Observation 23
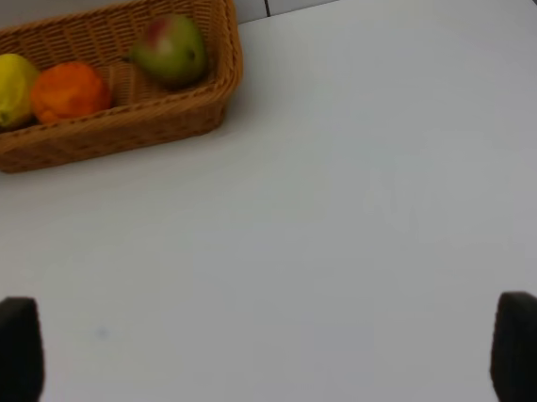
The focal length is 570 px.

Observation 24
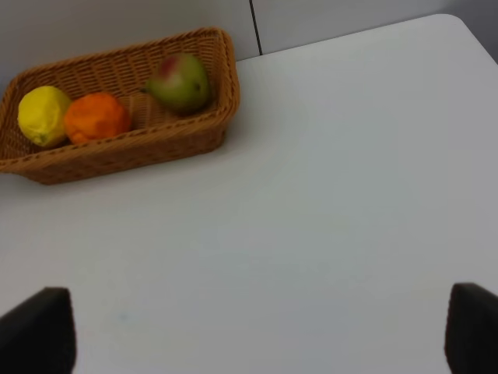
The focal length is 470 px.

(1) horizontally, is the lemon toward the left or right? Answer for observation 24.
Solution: left
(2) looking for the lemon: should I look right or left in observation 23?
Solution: left
